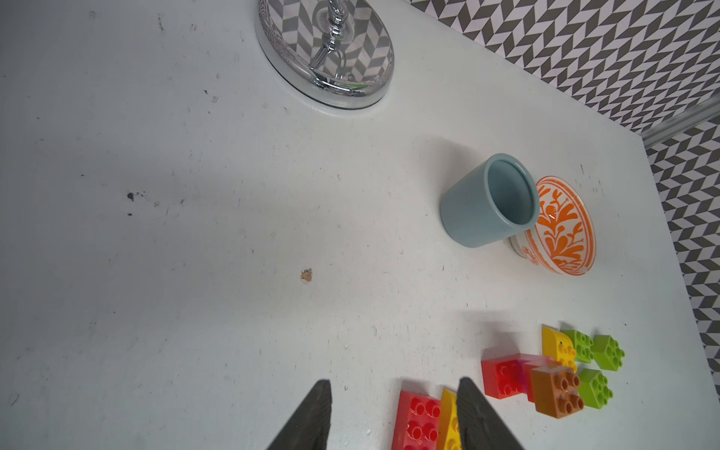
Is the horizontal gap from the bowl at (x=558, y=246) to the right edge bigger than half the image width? No
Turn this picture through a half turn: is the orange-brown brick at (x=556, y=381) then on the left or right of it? Left
